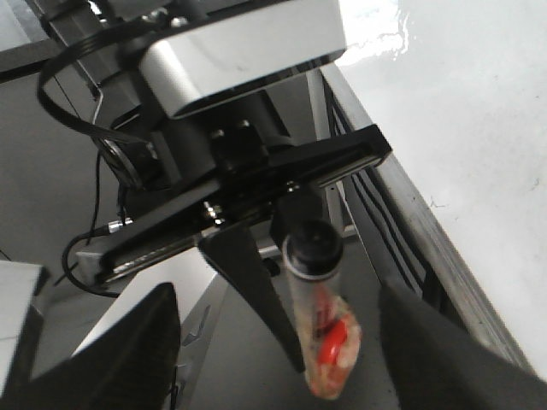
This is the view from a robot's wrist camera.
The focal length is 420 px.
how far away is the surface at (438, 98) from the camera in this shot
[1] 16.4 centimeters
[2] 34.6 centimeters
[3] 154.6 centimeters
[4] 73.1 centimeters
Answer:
[2] 34.6 centimeters
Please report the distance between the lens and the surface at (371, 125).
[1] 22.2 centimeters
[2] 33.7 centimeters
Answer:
[1] 22.2 centimeters
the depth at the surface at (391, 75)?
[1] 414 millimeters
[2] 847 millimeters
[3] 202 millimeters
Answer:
[1] 414 millimeters
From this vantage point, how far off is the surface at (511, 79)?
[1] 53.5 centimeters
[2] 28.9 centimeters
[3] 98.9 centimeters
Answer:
[2] 28.9 centimeters
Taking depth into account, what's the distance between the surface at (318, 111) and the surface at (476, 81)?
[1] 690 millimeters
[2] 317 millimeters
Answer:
[1] 690 millimeters
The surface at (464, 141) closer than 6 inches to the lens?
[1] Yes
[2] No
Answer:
[2] No
